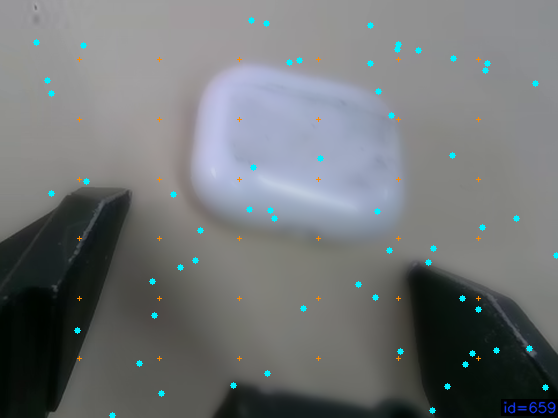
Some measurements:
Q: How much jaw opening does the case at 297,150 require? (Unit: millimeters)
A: 45 mm
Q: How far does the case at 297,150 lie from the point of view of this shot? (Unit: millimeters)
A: 93 mm
